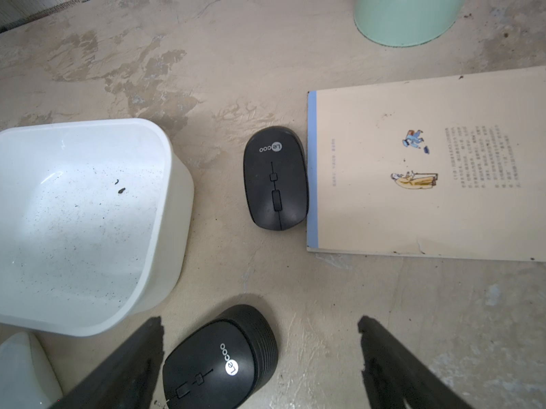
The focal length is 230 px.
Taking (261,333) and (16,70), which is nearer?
(261,333)

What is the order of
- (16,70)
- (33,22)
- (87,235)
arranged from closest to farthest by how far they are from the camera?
(87,235) < (16,70) < (33,22)

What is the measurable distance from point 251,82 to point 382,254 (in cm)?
22.6

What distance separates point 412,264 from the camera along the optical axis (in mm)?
193

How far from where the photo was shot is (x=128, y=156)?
25.4 cm

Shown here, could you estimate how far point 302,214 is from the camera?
0.203 metres

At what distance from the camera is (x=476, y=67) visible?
23.4 centimetres

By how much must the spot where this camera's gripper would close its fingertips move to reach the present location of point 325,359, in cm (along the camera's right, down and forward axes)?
(4.5, 6.4, 8.9)

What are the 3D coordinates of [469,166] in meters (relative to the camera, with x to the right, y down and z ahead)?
(0.165, -0.030, 0.204)

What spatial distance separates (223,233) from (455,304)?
0.197 metres

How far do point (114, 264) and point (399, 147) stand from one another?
30.8cm

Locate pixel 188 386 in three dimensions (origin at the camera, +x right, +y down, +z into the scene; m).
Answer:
(-0.064, 0.127, 0.170)

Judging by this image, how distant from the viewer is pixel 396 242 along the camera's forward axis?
0.196m

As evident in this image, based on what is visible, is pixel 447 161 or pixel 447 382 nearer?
pixel 447 382

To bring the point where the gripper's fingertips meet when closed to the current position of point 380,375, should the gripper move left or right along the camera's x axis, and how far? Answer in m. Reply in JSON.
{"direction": "right", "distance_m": 0.042}

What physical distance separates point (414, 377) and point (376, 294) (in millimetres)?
134

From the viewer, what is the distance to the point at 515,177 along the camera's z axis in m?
0.196

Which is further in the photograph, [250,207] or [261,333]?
[250,207]

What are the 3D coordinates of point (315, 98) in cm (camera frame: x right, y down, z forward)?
(4.5, -10.6, 25.0)

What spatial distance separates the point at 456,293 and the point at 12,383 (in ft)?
1.241

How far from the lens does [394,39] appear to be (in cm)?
25.1

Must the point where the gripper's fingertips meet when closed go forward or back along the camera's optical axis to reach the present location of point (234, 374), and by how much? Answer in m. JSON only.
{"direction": "forward", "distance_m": 0.068}

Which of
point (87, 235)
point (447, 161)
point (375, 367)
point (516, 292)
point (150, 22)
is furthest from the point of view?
point (150, 22)

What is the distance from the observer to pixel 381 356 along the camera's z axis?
0.081 m

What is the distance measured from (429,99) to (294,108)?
12.9cm

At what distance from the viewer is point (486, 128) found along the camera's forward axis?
0.692 feet

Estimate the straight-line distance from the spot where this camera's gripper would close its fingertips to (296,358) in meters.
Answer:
0.115
